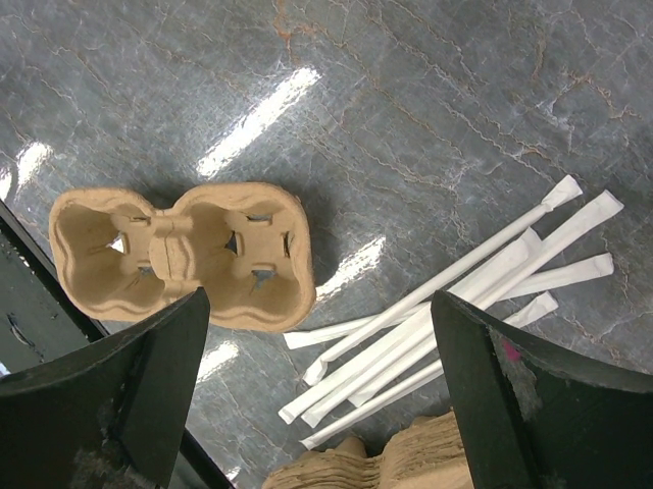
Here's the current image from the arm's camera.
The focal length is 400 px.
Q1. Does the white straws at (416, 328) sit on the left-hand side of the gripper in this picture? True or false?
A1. False.

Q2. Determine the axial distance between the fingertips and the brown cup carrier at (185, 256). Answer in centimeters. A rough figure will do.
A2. The brown cup carrier at (185, 256) is 10 cm ahead.

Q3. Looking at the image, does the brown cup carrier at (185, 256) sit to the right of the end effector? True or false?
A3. False.

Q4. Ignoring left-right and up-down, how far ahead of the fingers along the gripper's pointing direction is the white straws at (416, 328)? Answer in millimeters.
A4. Looks like 62 mm.

